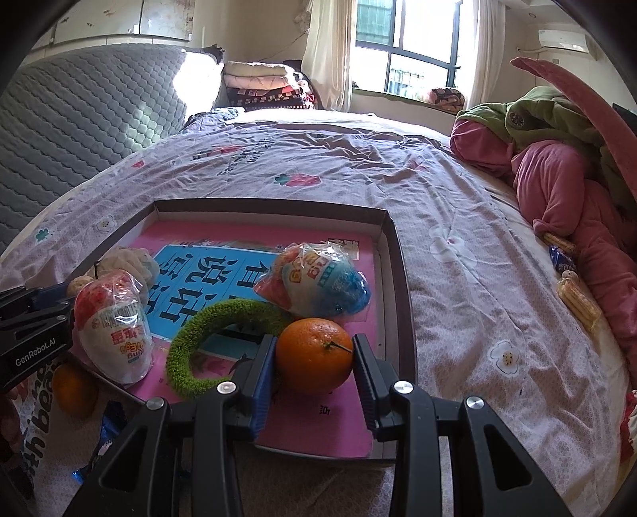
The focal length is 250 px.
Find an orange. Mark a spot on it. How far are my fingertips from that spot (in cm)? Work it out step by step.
Where the fingertips would meet: at (318, 345), depth ≈ 12.9 cm
Orange: at (315, 355), depth ≈ 9.8 cm
Forward = object depth - fingertip depth = 9.8 - 12.9 = -3.1 cm
Right of the fingertips ≈ -0.2 cm
Down from the fingertips ≈ -0.5 cm
Distance = √(forward² + right² + down²) = √((-3.1)² + (-0.2)² + (-0.5)²) = 3.1 cm
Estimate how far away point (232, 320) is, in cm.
14.5
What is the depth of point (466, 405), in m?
0.061
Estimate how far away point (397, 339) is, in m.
0.141
